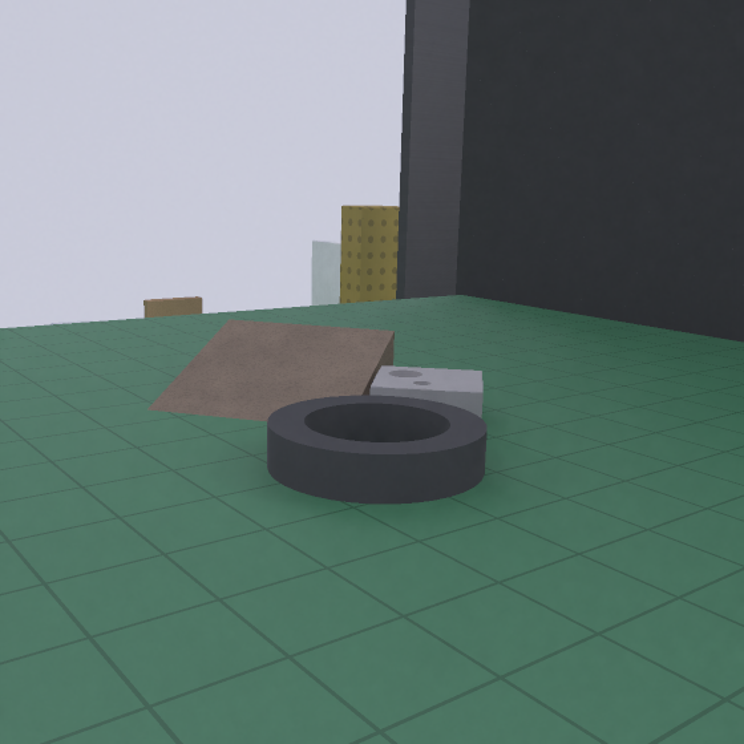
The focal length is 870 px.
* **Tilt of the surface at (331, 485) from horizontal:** 90 deg
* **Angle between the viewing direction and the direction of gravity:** 78 deg
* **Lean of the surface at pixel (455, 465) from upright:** 0 deg
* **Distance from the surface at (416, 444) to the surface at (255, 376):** 20.2 centimeters
